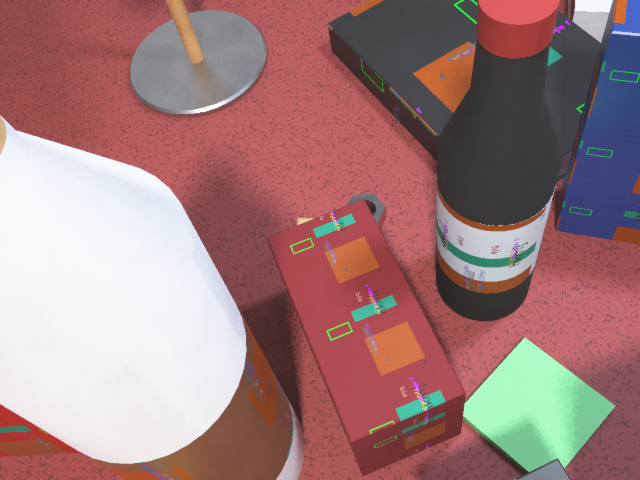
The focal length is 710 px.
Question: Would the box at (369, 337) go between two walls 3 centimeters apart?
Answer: no

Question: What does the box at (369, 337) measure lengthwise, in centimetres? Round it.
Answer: about 15 centimeters

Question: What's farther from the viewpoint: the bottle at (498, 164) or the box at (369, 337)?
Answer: the box

